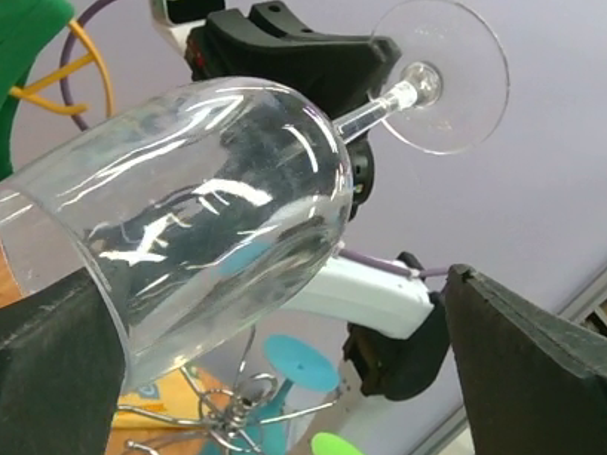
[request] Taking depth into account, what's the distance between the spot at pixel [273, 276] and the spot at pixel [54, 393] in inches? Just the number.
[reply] 2.6
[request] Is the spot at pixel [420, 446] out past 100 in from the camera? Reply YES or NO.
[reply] NO.
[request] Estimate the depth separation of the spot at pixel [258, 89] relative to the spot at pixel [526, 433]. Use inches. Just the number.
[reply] 2.3
